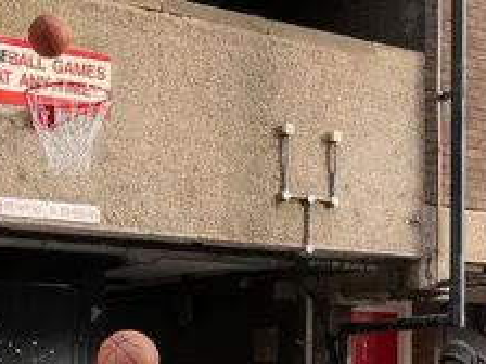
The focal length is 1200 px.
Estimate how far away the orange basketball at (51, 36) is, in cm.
718.4
